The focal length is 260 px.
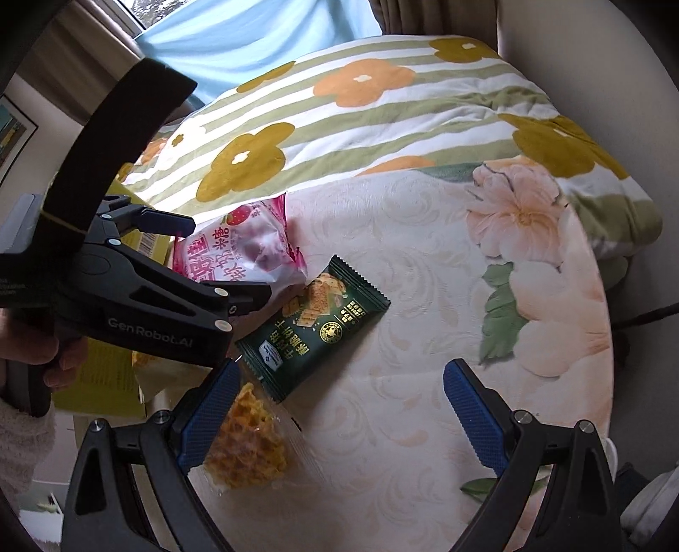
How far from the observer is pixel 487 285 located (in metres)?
0.151

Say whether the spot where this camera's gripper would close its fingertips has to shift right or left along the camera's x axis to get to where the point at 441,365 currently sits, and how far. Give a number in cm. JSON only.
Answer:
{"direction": "right", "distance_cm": 6.1}

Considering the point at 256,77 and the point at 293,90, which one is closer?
the point at 293,90

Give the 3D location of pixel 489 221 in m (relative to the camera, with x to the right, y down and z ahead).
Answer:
(0.109, -0.051, 0.163)

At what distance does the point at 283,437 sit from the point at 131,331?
121mm

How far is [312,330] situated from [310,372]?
2.7 centimetres

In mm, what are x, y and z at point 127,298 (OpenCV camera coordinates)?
(-76, 3, 69)

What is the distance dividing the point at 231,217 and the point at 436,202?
15.6 cm

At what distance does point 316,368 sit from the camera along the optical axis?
6.34 inches

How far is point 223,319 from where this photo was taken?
0.104 m

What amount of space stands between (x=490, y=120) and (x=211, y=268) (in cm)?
53.3

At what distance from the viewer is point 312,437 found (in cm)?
15.5

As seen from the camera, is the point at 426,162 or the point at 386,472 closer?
the point at 386,472

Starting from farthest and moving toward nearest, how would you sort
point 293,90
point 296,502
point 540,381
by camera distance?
point 293,90 → point 296,502 → point 540,381

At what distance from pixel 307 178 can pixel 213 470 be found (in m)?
0.497

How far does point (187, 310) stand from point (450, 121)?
22.43 inches

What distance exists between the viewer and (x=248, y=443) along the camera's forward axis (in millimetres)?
142

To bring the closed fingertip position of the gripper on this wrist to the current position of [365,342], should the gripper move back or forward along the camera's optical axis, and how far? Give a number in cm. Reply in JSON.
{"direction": "forward", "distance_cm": 3.7}

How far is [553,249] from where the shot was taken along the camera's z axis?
139 mm

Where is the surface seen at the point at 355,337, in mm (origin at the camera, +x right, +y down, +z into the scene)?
(10, 31, 169)

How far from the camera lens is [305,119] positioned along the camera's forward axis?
559mm

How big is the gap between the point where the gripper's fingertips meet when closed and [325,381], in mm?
45

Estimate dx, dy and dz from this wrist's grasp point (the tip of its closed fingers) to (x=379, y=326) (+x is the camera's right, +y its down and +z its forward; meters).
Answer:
(0.024, -0.014, 0.038)

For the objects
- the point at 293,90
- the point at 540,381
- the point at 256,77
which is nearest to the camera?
the point at 540,381

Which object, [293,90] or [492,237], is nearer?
[492,237]

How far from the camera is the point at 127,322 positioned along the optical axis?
2.81 inches

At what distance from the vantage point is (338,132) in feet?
1.679
